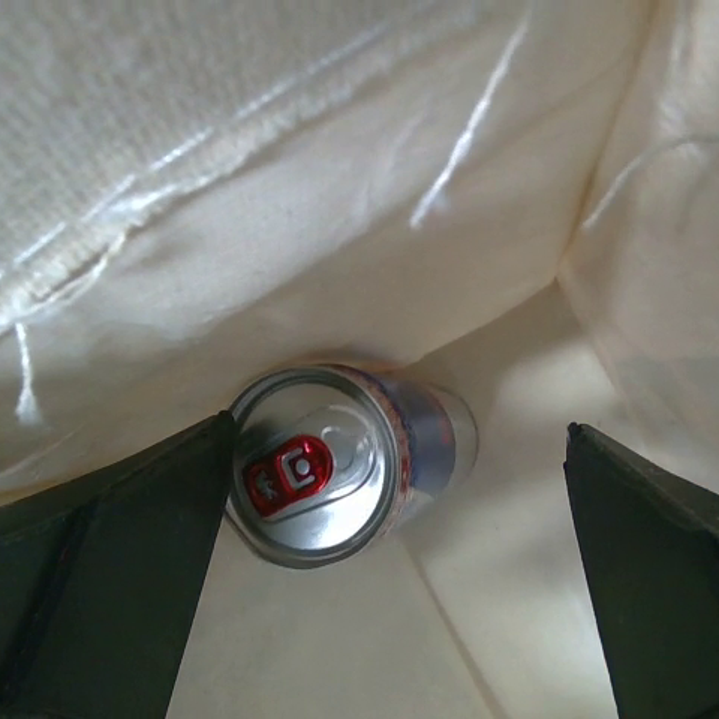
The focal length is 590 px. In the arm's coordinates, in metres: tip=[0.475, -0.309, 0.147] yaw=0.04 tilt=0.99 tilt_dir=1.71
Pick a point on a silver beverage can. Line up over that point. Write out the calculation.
Silver beverage can: at (345, 448)
Spot straight below the gripper: (398, 432)
Gap right in the picture ≈ -0.012 m
Gap up in the picture ≈ -0.004 m
Picture right, in the arm's axes = (cos(yaw), sin(yaw)) = (cos(0.04), sin(0.04)) = (0.999, 0.040)
Picture up, in the arm's axes = (-sin(yaw), cos(yaw)) = (-0.040, 0.999)
Move = gap right × picture right + gap up × picture up = -0.012 × (0.999, 0.040) + (-0.004) × (-0.040, 0.999) = (-0.012, -0.004) m
Target = tip + move = (0.475, -0.309) + (-0.012, -0.004) = (0.463, -0.313) m
Length of the move = √((-0.012)² + (-0.004)²) = 0.013 m
Lined up before moving (within 0.02 m)? 0.013 < 0.02, so yes
